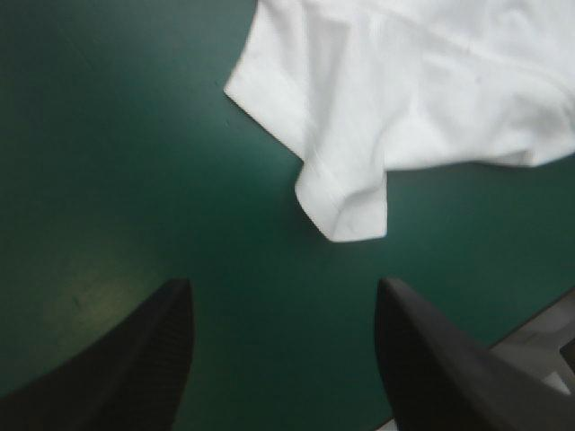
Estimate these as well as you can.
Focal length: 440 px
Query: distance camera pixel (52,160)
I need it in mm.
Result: 246 millimeters.
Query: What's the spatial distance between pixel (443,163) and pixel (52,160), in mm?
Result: 219 millimeters.
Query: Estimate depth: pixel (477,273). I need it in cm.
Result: 26.3 centimeters.
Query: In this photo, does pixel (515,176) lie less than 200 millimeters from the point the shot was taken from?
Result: No.
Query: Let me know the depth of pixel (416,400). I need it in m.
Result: 0.091 meters.
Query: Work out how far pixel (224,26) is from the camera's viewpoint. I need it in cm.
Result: 24.8 centimeters.
